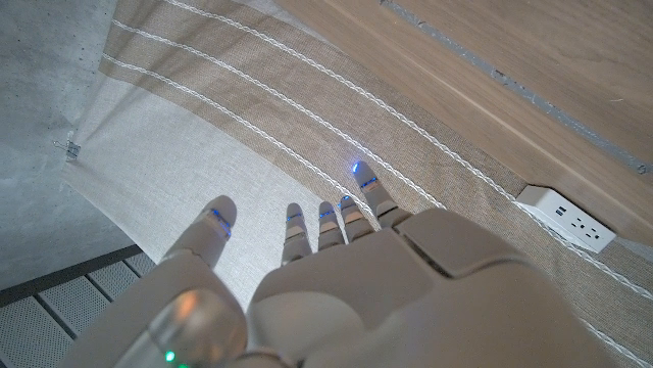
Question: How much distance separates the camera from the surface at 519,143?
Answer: 38.5cm.

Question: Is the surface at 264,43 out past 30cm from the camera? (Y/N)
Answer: Y.

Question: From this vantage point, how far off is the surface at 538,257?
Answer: 51.0cm.

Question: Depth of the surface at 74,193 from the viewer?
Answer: 101.6cm.

